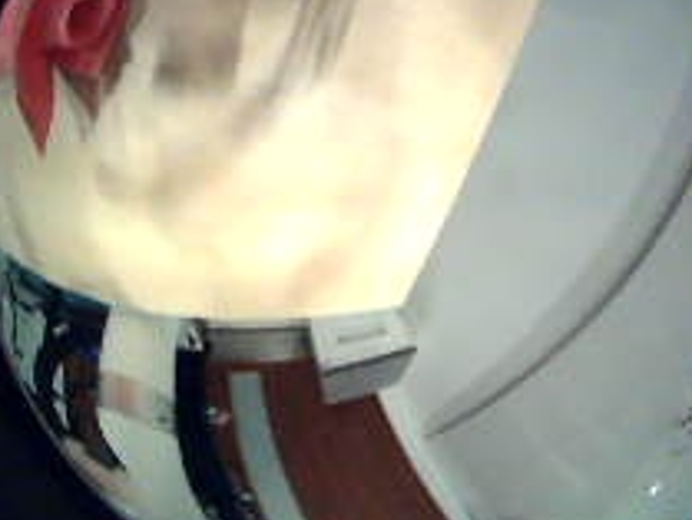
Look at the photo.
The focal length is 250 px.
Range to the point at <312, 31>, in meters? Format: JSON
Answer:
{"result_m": 0.106}
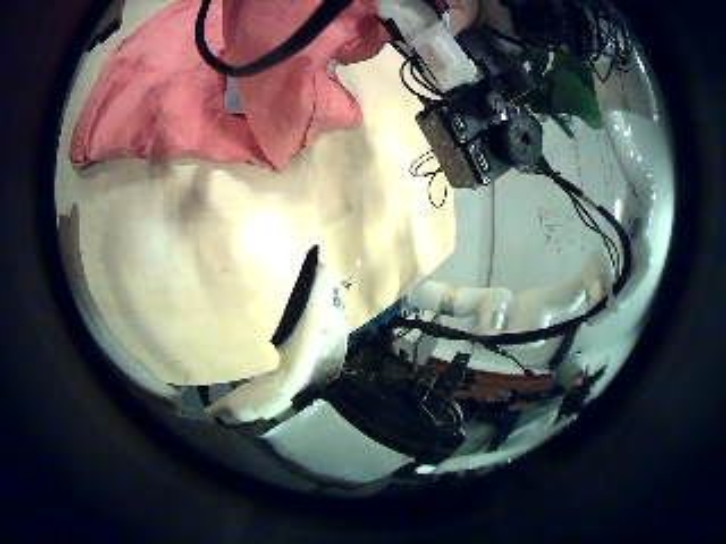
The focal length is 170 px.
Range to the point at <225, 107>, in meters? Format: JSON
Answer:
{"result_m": 0.139}
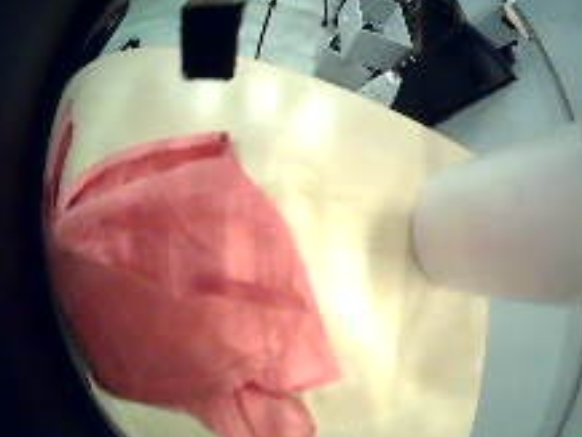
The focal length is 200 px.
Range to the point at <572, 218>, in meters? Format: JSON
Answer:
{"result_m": 0.033}
